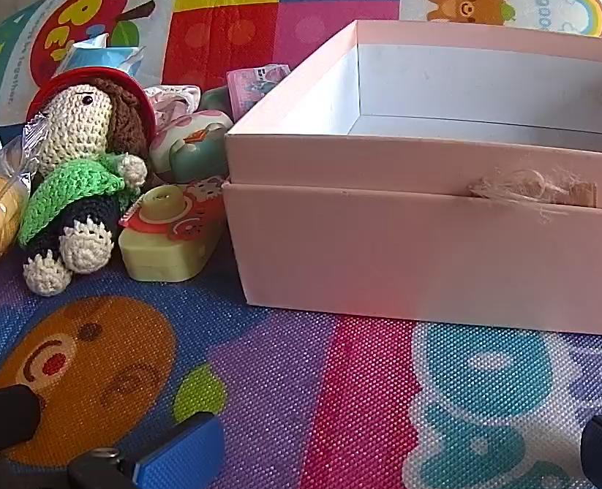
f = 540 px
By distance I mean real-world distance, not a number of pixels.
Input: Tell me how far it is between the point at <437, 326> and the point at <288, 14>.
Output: Somewhere around 332 mm.
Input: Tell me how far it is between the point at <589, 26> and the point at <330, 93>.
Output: Somewhere around 252 mm.
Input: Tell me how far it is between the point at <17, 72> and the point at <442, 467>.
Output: Somewhere around 543 mm.
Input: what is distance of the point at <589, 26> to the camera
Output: It's 373 mm away.
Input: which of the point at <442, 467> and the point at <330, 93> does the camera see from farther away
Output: I think the point at <330, 93>.
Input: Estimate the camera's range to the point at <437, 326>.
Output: About 185 mm.
